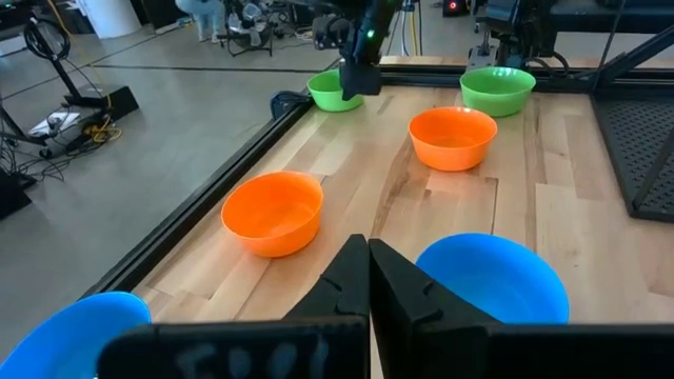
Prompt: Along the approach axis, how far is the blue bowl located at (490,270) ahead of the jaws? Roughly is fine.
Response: 0.18 metres

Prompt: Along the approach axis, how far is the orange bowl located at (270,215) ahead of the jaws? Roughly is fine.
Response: 0.31 metres

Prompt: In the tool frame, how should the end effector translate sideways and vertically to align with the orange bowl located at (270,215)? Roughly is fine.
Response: 0.10 metres to the left; 0.12 metres down

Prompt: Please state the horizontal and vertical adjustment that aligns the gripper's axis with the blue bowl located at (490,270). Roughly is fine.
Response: 0.13 metres to the right; 0.12 metres down

